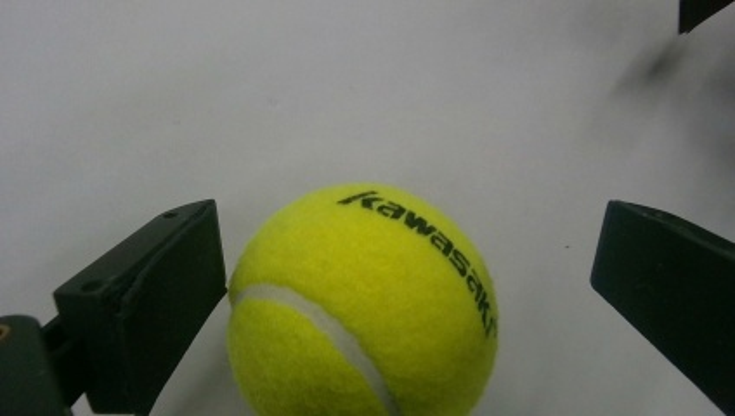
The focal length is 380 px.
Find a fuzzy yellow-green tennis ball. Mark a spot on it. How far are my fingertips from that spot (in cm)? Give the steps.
Where the fingertips would meet: at (401, 214), depth ≈ 11.2 cm
Fuzzy yellow-green tennis ball: at (363, 330), depth ≈ 6.7 cm
Ahead = object depth - fingertip depth = 6.7 - 11.2 = -4.5 cm
Right of the fingertips ≈ -1.1 cm
Down from the fingertips ≈ 2.0 cm
Straight-line distance = √(ahead² + right² + down²) = √((-4.5)² + (-1.1)² + 2.0²) = 5.0 cm
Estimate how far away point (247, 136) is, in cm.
14.8
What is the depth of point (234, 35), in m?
0.166
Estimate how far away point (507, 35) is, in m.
0.210
